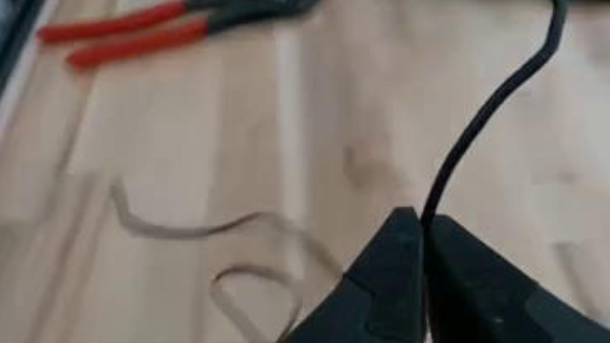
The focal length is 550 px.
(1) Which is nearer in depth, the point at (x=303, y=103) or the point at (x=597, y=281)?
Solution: The point at (x=597, y=281)
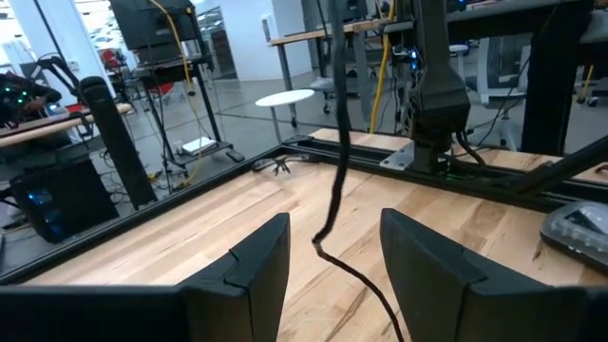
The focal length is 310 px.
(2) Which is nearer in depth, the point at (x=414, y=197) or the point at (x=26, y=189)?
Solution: The point at (x=414, y=197)
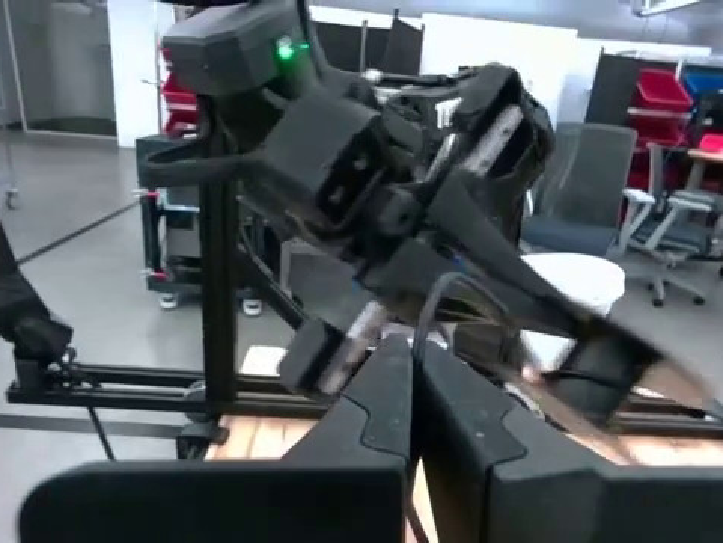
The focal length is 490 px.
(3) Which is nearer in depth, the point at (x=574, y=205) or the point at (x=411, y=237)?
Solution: The point at (x=411, y=237)
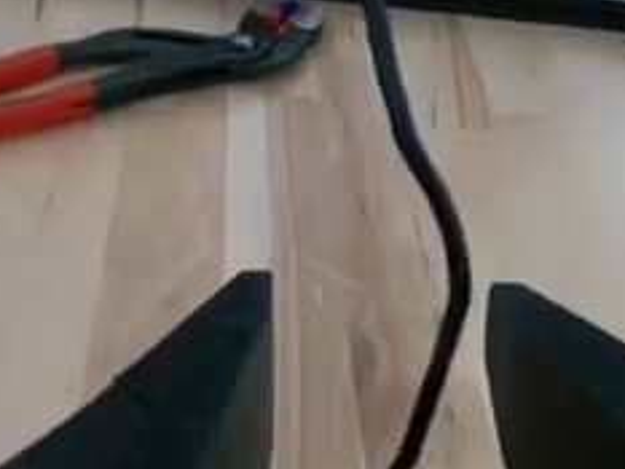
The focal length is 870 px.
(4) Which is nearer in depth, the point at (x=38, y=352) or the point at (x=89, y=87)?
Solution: The point at (x=38, y=352)
